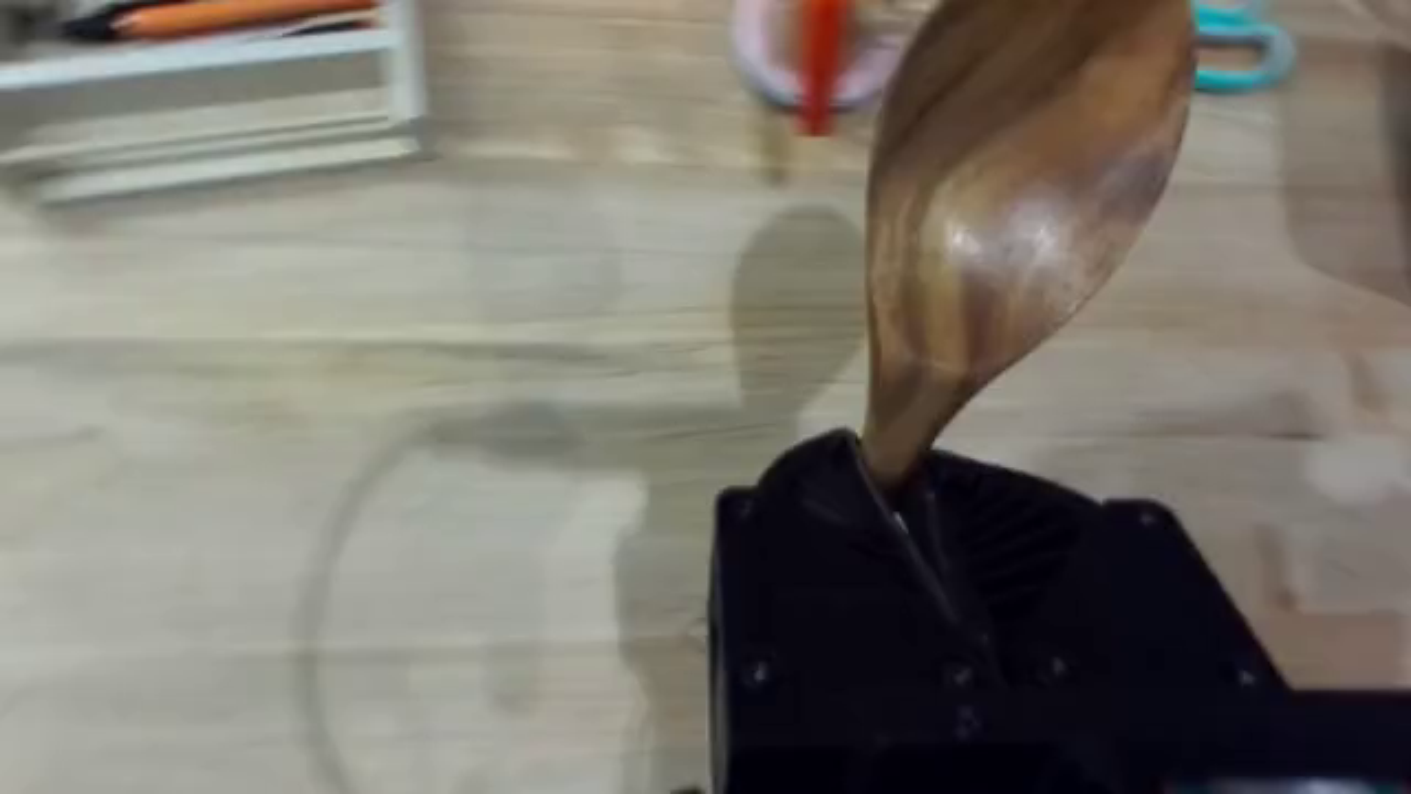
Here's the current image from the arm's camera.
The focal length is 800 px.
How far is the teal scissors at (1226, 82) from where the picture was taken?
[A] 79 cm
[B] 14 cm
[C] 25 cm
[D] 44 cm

[D]

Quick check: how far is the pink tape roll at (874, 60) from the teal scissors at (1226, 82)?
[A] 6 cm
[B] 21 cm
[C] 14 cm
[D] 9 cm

[B]

